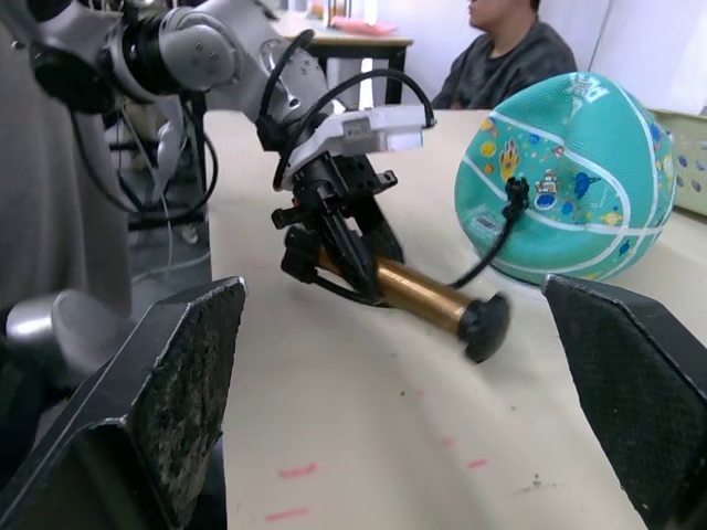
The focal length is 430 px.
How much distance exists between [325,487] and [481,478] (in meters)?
0.082

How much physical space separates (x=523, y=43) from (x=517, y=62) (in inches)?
3.01

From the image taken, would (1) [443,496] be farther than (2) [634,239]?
No

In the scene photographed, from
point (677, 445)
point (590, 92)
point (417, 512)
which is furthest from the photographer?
point (590, 92)

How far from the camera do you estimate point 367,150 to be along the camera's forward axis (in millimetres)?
270

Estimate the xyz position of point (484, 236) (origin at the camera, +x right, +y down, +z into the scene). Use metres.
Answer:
(0.106, -0.018, 0.354)

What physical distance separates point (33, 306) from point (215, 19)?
10.49 inches

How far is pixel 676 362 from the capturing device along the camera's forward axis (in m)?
0.062

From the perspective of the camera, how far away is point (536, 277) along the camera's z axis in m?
0.336

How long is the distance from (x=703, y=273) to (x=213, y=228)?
484 millimetres

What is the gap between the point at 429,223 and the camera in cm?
46.2

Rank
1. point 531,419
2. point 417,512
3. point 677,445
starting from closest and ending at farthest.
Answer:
point 677,445
point 417,512
point 531,419

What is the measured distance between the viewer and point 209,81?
31.2cm

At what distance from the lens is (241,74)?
306 millimetres

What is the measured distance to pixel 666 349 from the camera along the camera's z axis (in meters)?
0.064

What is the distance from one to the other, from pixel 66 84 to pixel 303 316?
0.255 m

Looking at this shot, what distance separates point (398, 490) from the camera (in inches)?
8.61

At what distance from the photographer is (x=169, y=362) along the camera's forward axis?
6.4cm

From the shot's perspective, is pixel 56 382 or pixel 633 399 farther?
pixel 56 382

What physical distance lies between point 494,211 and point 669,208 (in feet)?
0.406

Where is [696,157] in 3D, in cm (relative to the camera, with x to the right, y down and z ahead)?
(39.0, -11.6, 48.6)

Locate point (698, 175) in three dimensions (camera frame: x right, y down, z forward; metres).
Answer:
(0.395, -0.096, 0.488)

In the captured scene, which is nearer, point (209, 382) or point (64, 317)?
point (209, 382)
